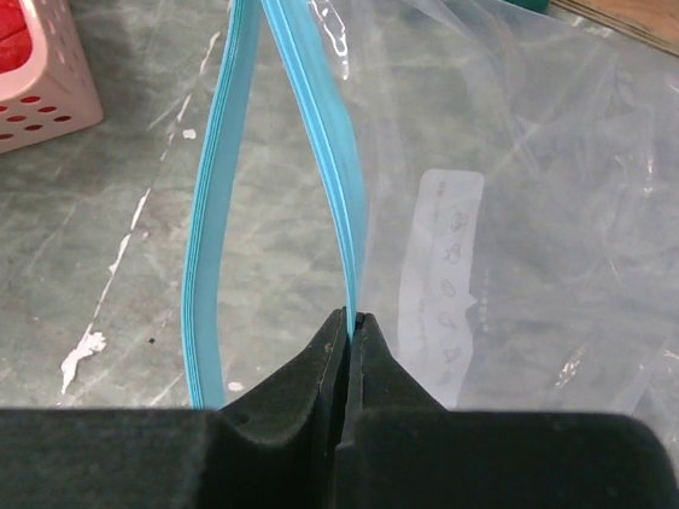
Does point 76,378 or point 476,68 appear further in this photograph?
point 476,68

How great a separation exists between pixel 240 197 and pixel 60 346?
12.4 centimetres

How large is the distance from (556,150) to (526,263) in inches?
2.81

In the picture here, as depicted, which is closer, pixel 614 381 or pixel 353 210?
pixel 353 210

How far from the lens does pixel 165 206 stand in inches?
11.61

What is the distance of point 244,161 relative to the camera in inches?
11.74

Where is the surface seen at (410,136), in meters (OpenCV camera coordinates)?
(0.042, -0.068, 0.303)

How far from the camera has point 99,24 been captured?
0.302m

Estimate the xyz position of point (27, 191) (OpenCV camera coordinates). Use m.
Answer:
(-0.169, -0.034, 0.293)

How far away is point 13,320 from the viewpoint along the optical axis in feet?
0.943

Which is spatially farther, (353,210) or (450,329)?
(450,329)

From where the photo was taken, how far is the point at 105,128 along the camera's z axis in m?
0.297

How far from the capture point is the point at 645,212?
304 millimetres

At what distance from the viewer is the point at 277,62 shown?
0.994ft

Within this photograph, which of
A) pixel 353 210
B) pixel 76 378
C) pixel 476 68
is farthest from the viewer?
pixel 476 68

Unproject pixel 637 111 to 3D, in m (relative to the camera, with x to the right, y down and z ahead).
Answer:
(0.183, -0.088, 0.309)

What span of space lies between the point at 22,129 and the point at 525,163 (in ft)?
0.888

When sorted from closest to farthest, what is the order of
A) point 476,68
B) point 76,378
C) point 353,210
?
point 353,210 < point 76,378 < point 476,68

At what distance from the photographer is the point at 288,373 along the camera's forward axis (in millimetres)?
97

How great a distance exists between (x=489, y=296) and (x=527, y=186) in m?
0.069

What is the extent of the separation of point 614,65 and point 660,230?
0.346 feet

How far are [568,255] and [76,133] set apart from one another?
288mm

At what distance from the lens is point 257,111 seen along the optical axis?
301 mm
